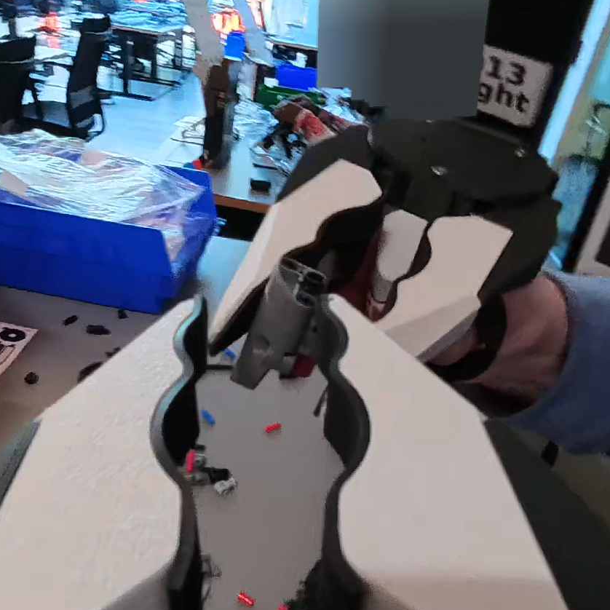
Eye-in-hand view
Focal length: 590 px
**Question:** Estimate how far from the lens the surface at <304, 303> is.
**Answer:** 6.3 in or so.

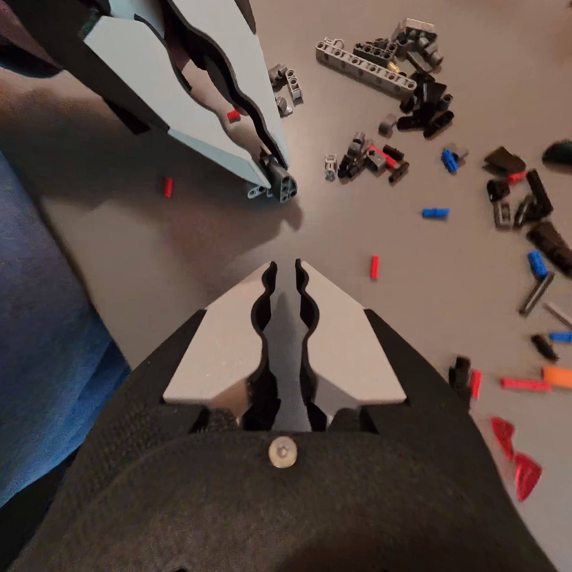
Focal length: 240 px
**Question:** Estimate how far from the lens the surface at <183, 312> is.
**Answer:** 7.0 in or so.

